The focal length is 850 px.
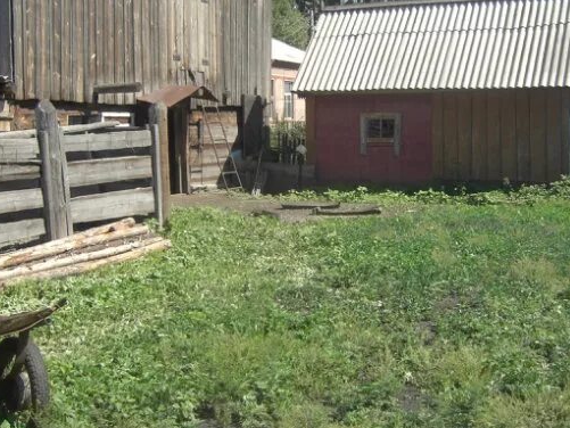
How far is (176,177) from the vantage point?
66.5ft

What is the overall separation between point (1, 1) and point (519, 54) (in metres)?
10.8

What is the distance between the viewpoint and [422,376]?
19.7ft

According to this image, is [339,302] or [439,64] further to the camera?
[439,64]

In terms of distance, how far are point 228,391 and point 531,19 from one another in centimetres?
1581

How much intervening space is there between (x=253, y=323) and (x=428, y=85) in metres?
12.7

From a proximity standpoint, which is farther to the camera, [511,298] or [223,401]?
[511,298]

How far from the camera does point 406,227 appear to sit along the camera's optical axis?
41.5 ft

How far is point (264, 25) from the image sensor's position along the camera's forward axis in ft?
76.5

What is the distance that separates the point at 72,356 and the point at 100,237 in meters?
3.73

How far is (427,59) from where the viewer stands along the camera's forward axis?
19.7 meters

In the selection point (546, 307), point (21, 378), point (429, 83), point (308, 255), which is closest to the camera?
point (21, 378)

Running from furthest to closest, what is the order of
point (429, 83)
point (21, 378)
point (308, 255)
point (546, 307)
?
point (429, 83) > point (308, 255) > point (546, 307) > point (21, 378)

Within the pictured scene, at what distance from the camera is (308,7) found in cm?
6151

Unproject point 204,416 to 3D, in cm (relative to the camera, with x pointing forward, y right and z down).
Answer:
(556, -51, 130)

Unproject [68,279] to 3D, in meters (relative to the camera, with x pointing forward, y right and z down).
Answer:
(9.16, -2.26, 0.68)

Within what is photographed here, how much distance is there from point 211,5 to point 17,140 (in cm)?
1240

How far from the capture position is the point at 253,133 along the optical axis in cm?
2280

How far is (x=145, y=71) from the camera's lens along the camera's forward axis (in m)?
19.7

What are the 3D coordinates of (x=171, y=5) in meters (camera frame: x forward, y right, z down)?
(20.26, -2.68, -4.93)

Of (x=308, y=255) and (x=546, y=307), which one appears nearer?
(x=546, y=307)

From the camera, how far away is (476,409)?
5.27 meters

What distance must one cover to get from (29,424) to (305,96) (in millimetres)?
16179
